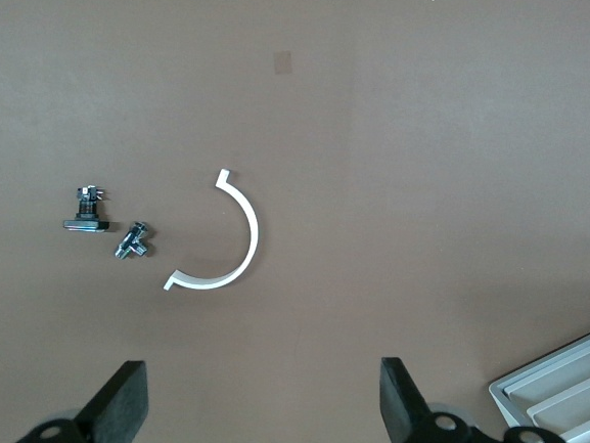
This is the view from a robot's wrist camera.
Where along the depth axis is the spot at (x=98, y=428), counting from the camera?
115 mm.
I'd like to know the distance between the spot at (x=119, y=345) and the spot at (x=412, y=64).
598 mm.
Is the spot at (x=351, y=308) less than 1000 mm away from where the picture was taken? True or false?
True.
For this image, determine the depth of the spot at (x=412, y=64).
534 mm.
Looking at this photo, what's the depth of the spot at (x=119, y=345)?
613 mm.
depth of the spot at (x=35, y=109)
555 mm.
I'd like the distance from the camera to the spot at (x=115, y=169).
567 mm.
